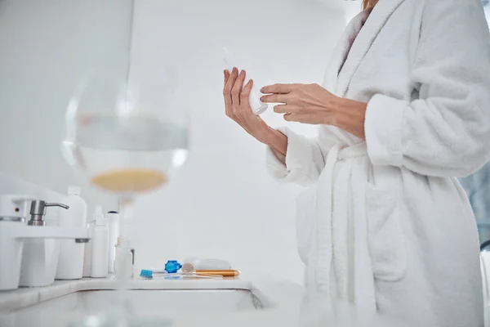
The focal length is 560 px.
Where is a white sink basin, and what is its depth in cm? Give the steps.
Pixel: (149, 302)
Endpoints: (15, 311), (257, 299)
Apparent size = sqrt((257 - 15)**2 + (311 - 299)**2) = 242 px
Physical size ~ 45.1 cm
Depth = focal length * physical size / apparent size = 560 * 45.1 / 242 = 104.4 cm
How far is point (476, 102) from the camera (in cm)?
82.6
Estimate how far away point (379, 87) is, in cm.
90.4
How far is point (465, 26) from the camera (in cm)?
85.1
